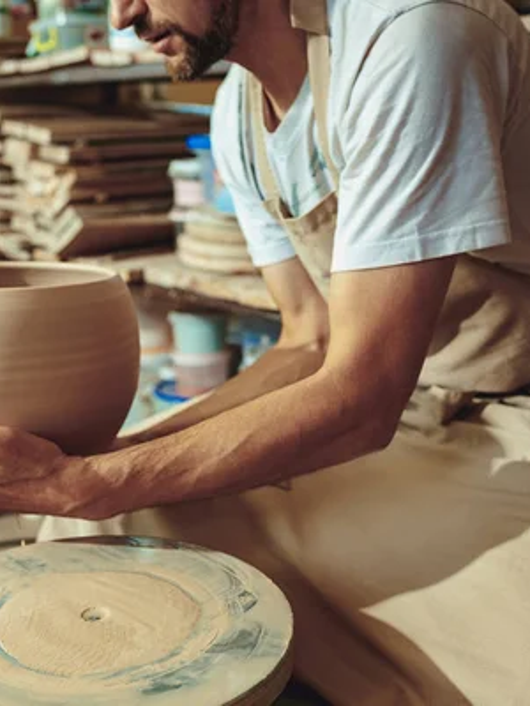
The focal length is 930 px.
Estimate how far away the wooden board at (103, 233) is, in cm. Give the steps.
Edges: (48, 244), (174, 227)
Physical size ~ 34.6 cm
Size in the image = sqrt((174 - 48)**2 + (244 - 227)**2) = 127 px
Distance from the camera = focal length * physical size / size in the image = 930 * 34.6 / 127 = 253.4 cm
